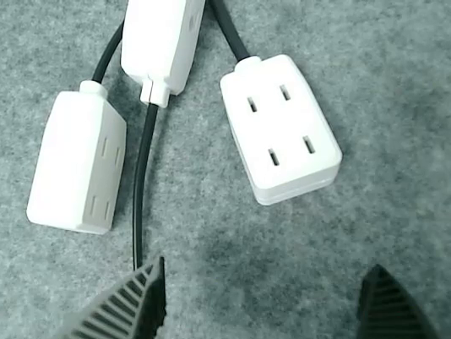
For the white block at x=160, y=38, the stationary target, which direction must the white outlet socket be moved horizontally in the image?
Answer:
left
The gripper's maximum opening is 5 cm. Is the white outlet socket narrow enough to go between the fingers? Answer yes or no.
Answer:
yes
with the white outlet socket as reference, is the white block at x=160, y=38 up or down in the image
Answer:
up
